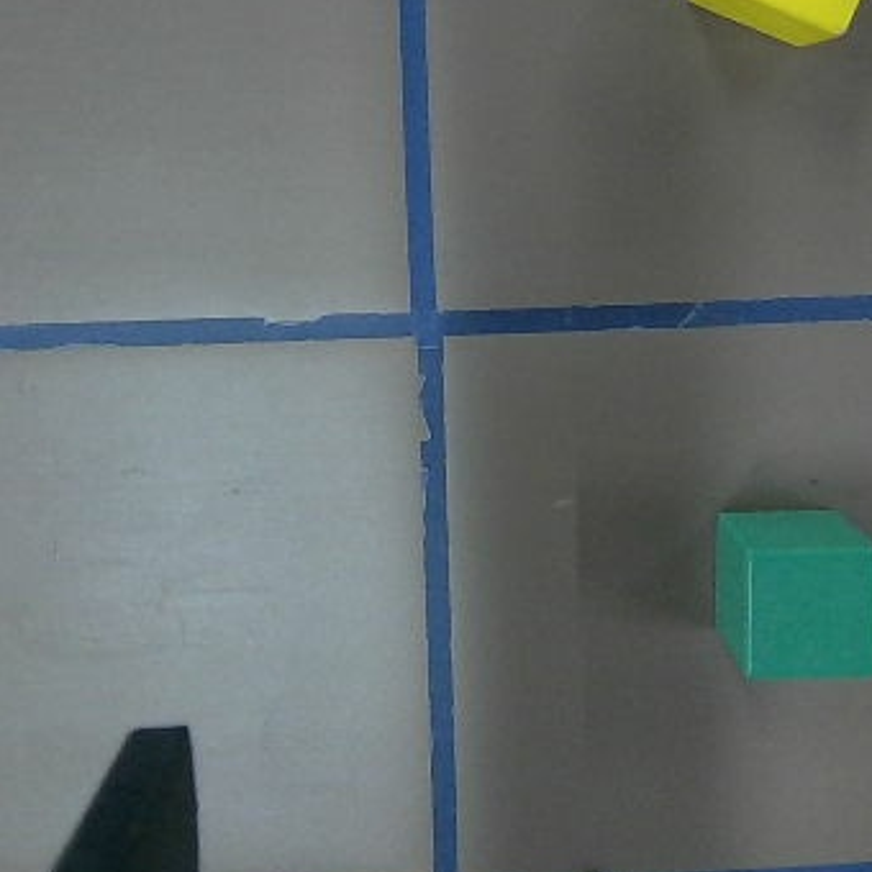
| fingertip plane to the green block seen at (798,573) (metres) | 0.262 |
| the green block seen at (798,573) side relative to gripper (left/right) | right |
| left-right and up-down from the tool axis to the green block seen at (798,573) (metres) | 0.109 right and 0.063 down |
